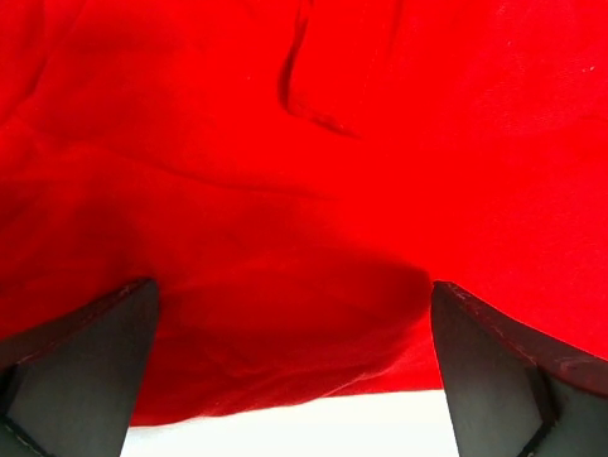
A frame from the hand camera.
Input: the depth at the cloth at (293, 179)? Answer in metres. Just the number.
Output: 0.148
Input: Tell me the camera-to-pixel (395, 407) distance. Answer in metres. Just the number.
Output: 0.201
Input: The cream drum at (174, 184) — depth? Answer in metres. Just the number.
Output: not in the image
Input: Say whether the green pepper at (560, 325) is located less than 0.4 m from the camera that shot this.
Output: no green pepper in view
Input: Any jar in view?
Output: no
